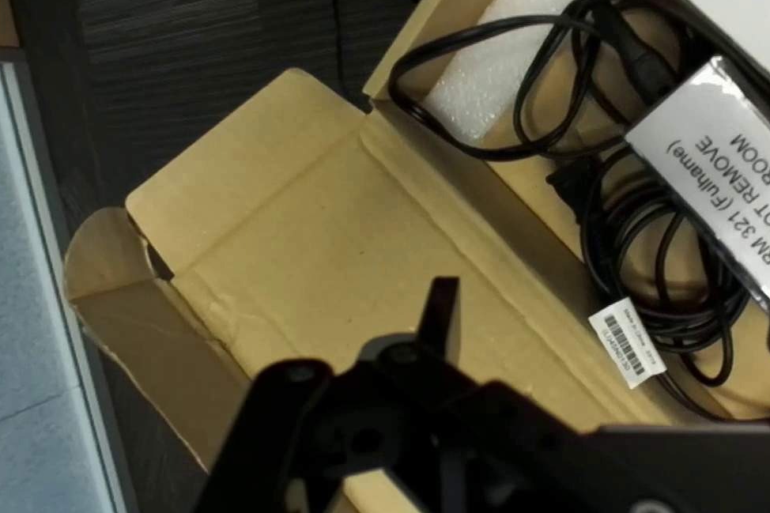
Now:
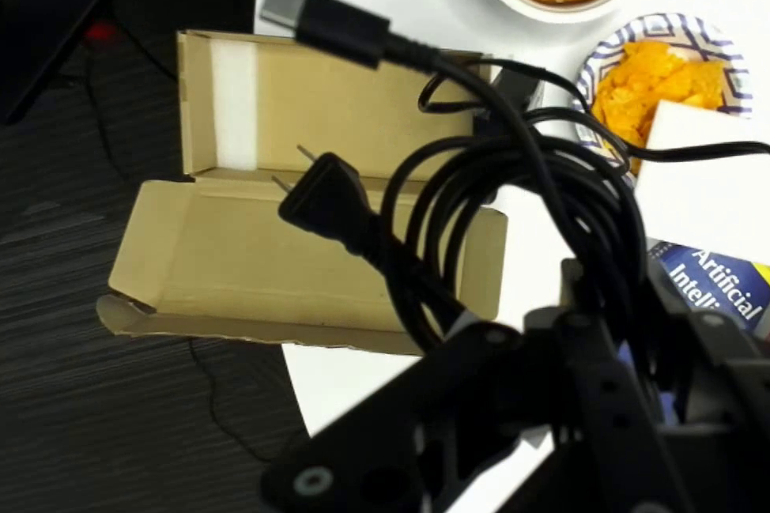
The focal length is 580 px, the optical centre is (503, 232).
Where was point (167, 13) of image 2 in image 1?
out of view
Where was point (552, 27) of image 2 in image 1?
out of view
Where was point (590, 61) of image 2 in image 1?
out of view
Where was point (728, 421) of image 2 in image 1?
on the gripper
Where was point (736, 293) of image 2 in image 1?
out of view
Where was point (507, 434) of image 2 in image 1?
on the gripper
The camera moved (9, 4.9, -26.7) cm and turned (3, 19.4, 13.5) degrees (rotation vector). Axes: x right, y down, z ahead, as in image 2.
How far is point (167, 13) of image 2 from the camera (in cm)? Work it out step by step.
Match in image 1: out of view, so can't triangulate
Estimated depth ≈ 127.1 cm
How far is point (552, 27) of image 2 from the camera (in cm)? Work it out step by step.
Match in image 1: out of view, so can't triangulate
Estimated depth ≈ 50.9 cm
